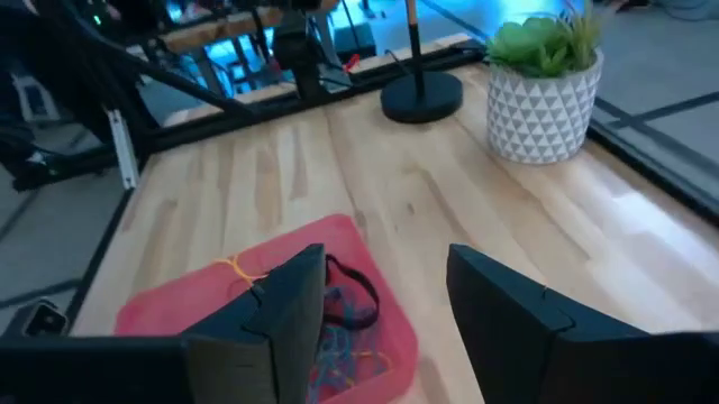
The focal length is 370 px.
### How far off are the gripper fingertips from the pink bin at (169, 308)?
The fingertips are 357 millimetres from the pink bin at (169, 308).

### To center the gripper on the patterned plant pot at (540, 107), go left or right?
Right, that's it.

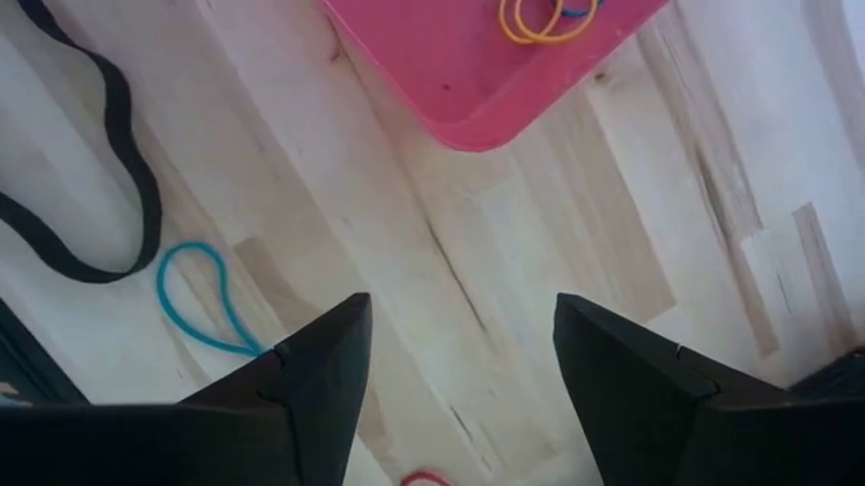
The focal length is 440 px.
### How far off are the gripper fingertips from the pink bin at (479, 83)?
The fingertips are 125 millimetres from the pink bin at (479, 83).

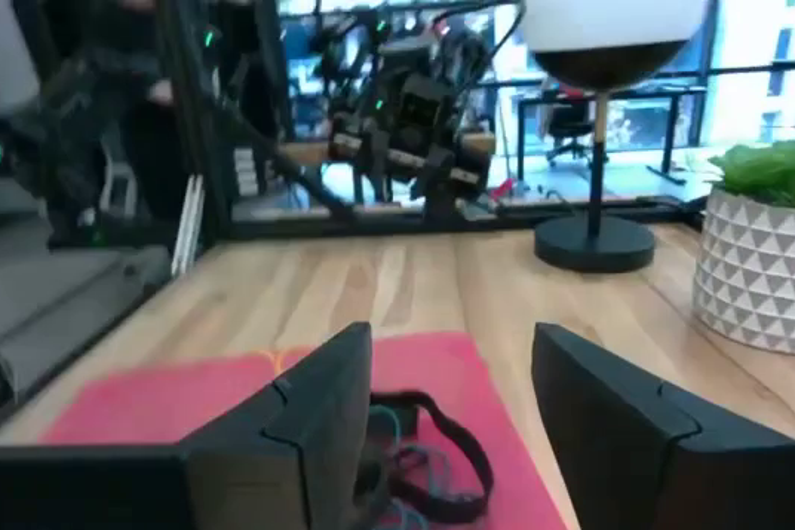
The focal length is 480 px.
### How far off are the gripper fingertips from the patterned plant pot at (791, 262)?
The fingertips are 389 millimetres from the patterned plant pot at (791, 262).

